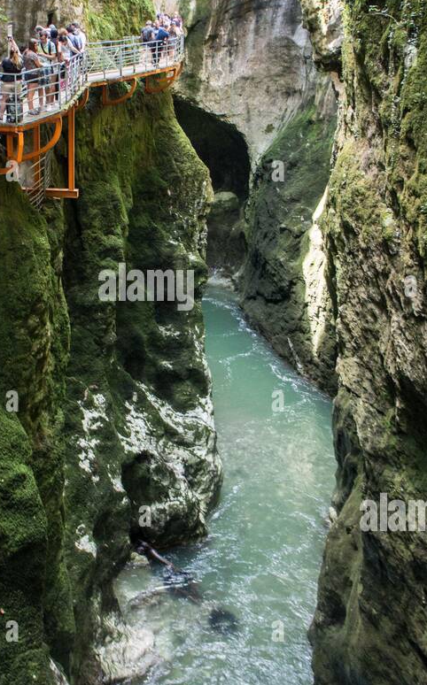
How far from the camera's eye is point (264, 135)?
3636 centimetres

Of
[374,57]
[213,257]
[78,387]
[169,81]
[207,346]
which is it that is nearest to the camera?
[374,57]

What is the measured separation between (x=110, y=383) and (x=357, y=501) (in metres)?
6.20

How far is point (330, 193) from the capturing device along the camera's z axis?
1575 centimetres

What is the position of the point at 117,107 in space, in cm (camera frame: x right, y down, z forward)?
(-233, -569, 1829)

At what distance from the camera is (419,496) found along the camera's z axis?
35.9 ft

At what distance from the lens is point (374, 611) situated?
1239cm

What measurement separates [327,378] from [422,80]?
17.1m

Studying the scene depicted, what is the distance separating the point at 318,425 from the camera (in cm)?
2479

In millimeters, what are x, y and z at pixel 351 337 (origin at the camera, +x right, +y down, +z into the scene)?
(2452, -94, 14038)

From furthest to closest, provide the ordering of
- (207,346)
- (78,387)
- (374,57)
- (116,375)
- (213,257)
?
(213,257) > (207,346) > (116,375) > (78,387) > (374,57)

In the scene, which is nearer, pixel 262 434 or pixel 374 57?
pixel 374 57

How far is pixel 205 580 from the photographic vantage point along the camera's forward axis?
1747 cm

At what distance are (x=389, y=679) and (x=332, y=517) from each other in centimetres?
573

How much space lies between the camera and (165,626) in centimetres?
1595

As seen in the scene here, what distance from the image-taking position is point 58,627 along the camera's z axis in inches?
434

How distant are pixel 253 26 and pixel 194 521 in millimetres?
25883

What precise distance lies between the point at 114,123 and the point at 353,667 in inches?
497

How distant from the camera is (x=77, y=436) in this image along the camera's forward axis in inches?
573

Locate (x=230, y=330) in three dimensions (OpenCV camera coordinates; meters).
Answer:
(0.70, -0.52, 32.62)

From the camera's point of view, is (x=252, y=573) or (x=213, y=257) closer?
(x=252, y=573)

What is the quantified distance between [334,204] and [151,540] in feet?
28.8

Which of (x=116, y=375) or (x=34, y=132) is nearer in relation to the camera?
(x=34, y=132)
